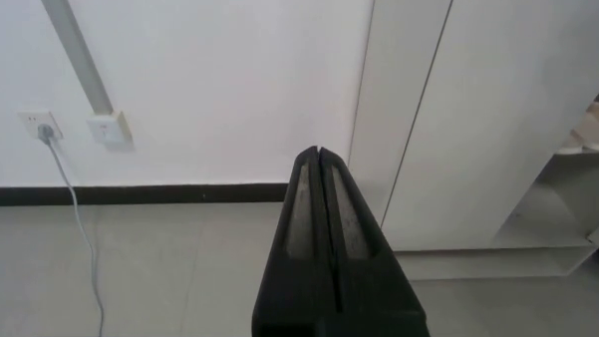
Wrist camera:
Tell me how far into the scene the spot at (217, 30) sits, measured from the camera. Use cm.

60.1cm.

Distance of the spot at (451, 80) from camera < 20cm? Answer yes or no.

No.

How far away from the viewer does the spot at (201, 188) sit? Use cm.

83.6cm.

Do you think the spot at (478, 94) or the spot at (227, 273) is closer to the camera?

The spot at (478, 94).

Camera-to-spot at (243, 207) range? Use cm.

87.2cm.

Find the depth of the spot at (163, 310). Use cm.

69.5cm.

